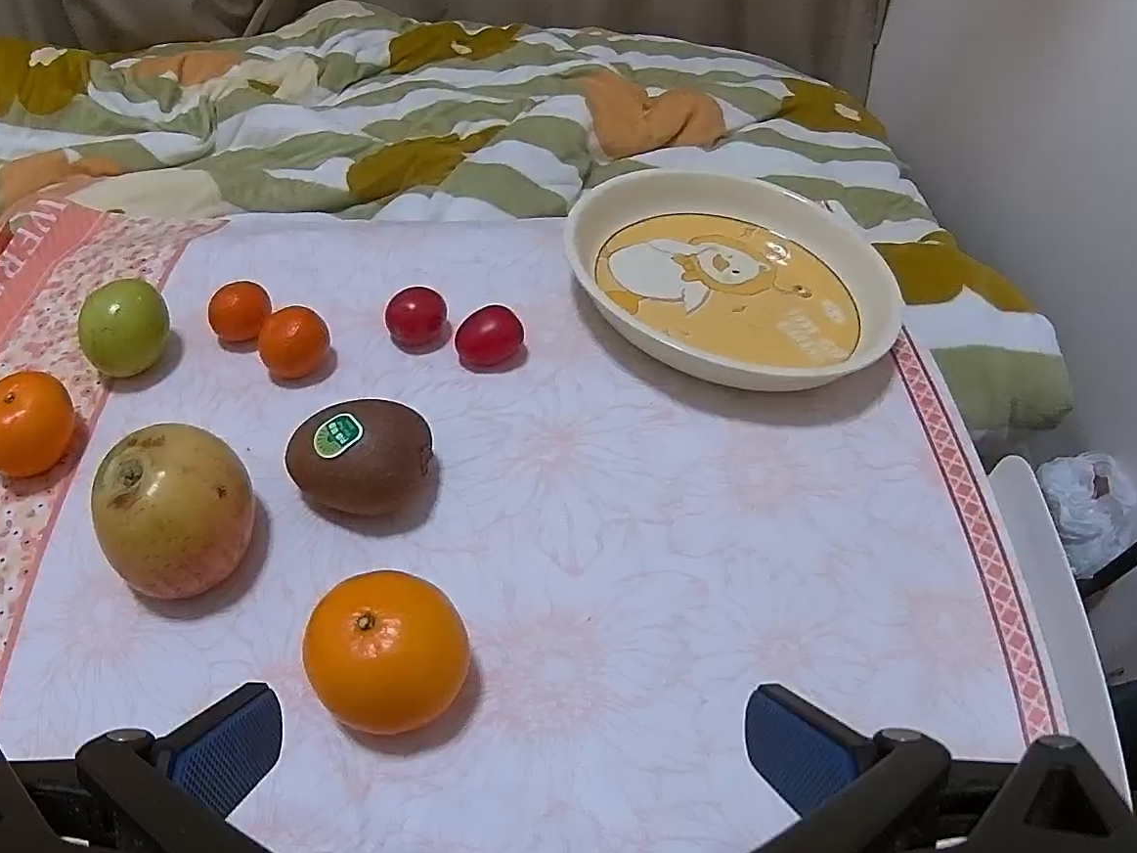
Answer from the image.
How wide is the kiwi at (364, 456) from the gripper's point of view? roughly 63 mm
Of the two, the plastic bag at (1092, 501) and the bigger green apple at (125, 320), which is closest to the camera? the bigger green apple
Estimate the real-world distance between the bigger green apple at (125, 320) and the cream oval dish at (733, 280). roughly 346 mm
